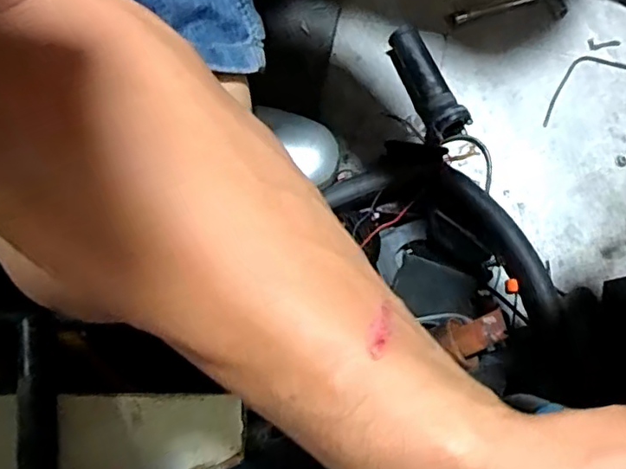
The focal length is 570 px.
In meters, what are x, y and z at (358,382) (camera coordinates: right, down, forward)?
(0.014, 0.044, 0.167)

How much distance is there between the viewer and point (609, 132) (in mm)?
603

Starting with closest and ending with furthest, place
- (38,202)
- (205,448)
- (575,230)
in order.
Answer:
(38,202), (205,448), (575,230)

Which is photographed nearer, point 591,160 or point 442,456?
point 442,456

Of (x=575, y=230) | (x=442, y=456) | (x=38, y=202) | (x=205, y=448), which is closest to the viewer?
(x=442, y=456)

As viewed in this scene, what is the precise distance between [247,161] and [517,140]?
0.492 metres

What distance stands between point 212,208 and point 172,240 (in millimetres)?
16

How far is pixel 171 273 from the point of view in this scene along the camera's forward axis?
0.182 m

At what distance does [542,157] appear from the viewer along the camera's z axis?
0.608 metres

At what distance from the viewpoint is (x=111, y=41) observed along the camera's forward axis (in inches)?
8.22

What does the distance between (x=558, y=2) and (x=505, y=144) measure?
19.0 cm

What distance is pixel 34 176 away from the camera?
18.7 centimetres

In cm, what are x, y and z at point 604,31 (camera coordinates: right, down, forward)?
(34.5, -24.1, 63.0)

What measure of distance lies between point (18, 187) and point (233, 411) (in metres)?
0.280

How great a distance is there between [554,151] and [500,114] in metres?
0.074

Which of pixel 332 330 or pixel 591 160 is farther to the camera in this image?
pixel 591 160

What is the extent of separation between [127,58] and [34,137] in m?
0.043

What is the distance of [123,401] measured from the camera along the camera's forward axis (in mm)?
413

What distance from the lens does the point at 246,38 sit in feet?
1.097

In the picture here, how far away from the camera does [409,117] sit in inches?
24.97

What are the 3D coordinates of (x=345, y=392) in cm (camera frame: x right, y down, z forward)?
(1.0, 4.6, 16.6)

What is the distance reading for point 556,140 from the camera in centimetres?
61.1

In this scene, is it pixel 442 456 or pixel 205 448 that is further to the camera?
pixel 205 448
